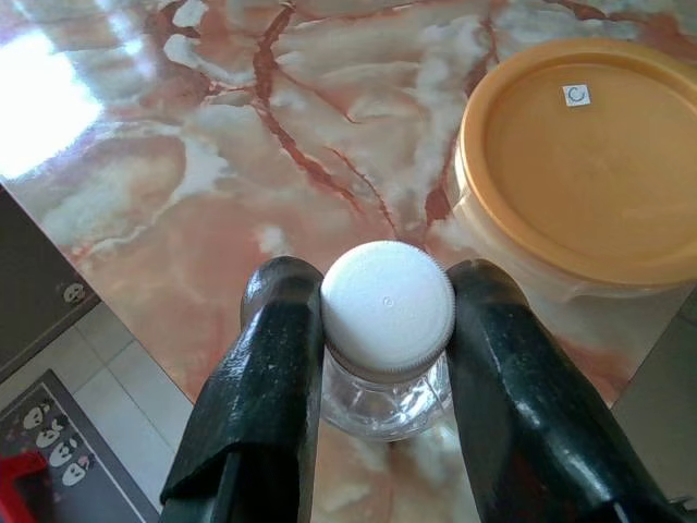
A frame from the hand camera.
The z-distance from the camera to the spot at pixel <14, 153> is 272 mm.
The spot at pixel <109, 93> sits 286 mm from the camera.
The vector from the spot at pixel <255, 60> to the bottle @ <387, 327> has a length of 262 mm.
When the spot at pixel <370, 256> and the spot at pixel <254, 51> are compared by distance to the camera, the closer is the spot at pixel <370, 256>.
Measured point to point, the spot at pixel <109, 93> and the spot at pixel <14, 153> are 68 mm apart.
